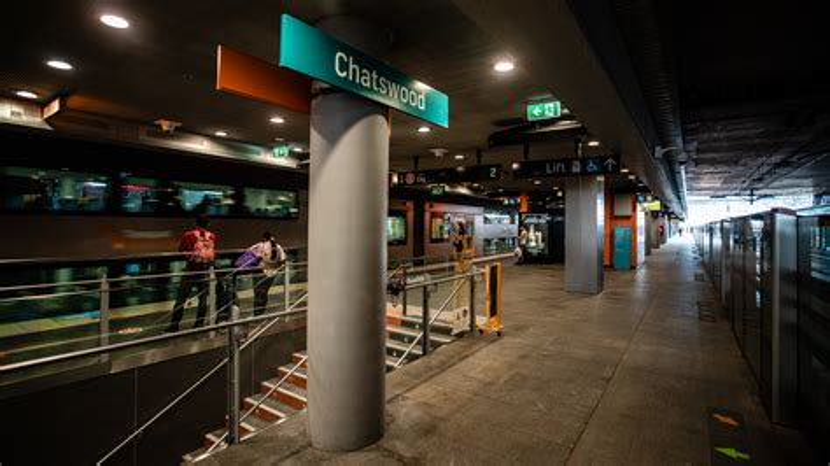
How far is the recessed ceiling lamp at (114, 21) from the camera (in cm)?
340.2
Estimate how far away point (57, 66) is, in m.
4.42
